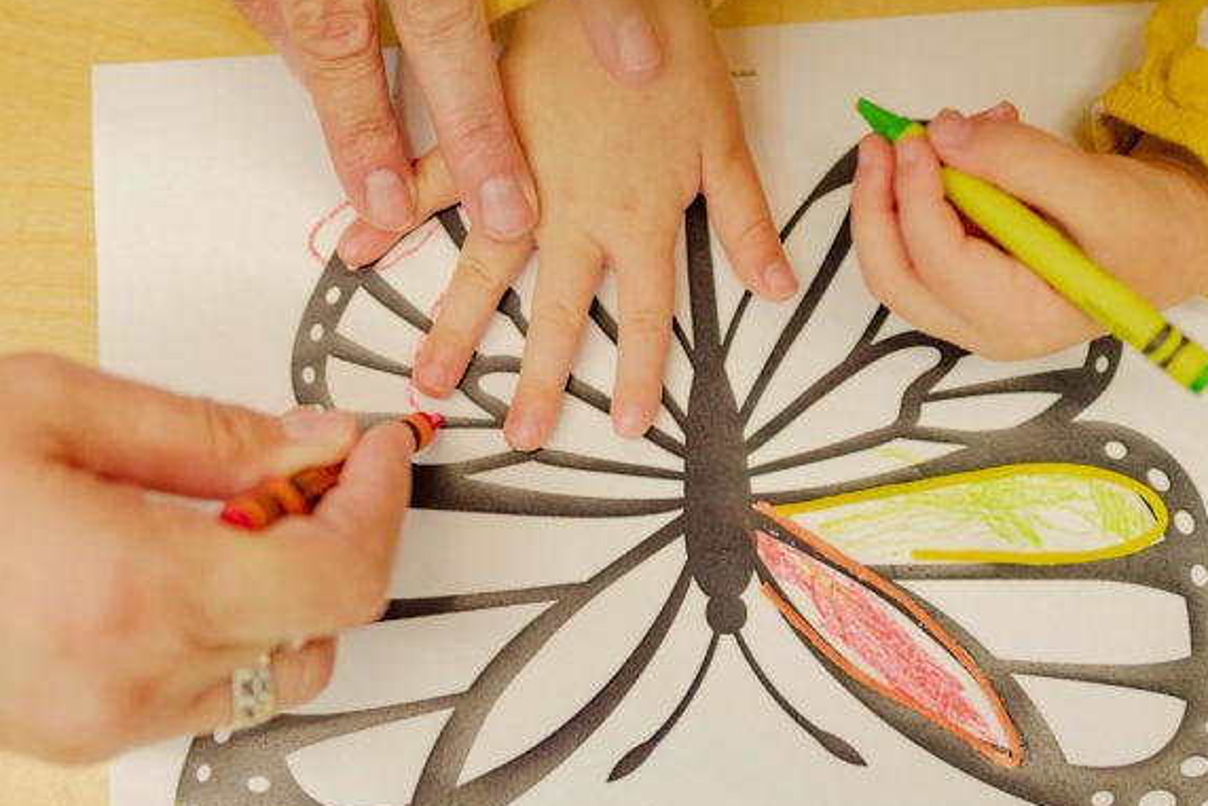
I want to know how far the point at (866, 20) is from the green crayon at pixel (1063, 263). (in centimetres) Use a full sentence. -> A straight line from the point at (866, 20) to the green crayon at pixel (1063, 263) would be 9.9 centimeters long.
Given the point at (1151, 106) and the orange crayon at pixel (309, 483), return the one farther from the camera. Use a full sentence. -> Between the point at (1151, 106) and the orange crayon at pixel (309, 483), the one lying at greater depth is the point at (1151, 106).
Quick one: depth of the point at (462, 373)? (in centimetres) Use a full sentence. -> From the lens, the point at (462, 373) is about 42.3 centimeters away.
Measure the point at (813, 544) to the orange crayon at pixel (309, 483), straight line. (in centimetres) Use a full sentence. -> Between the point at (813, 544) and the orange crayon at pixel (309, 483), the distance is 12.7 centimeters.
